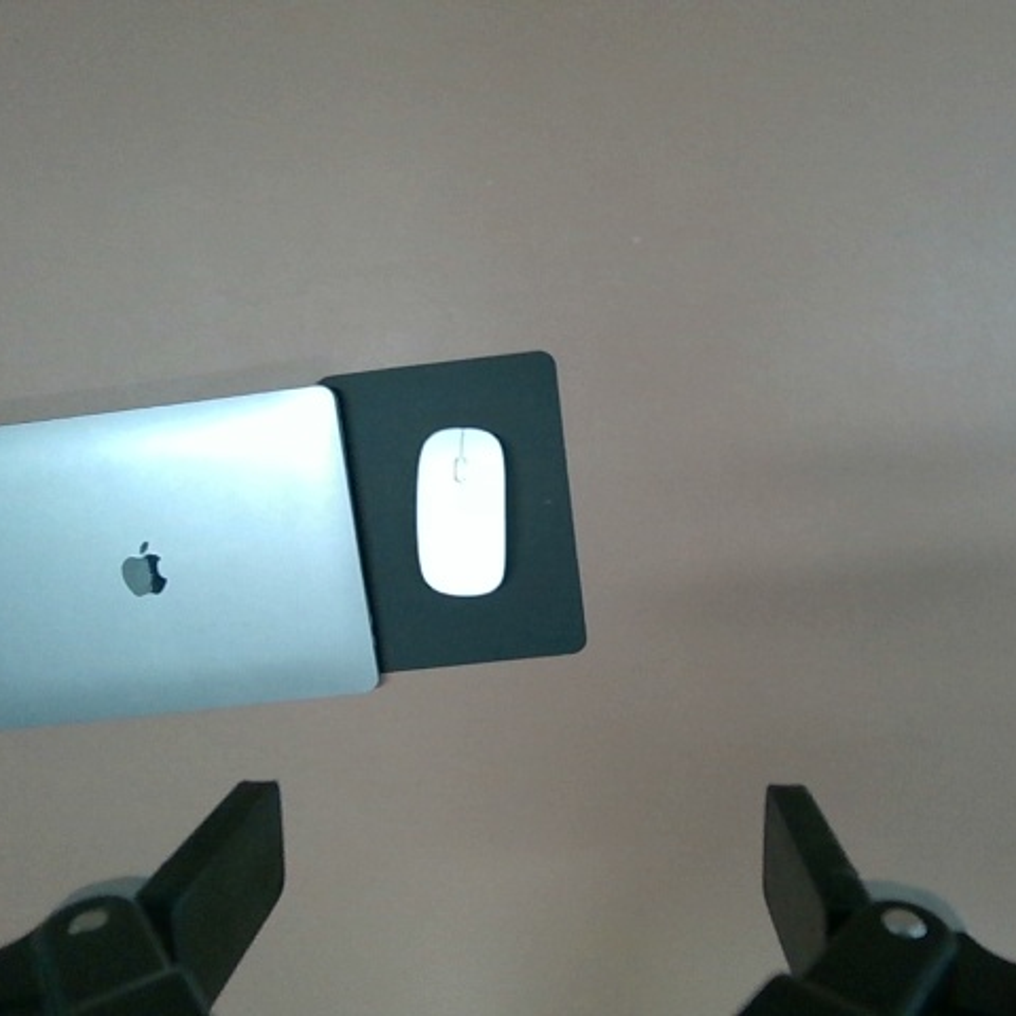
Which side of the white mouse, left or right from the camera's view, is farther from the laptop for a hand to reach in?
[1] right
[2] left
[1]
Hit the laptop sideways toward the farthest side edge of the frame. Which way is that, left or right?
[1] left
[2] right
[2]
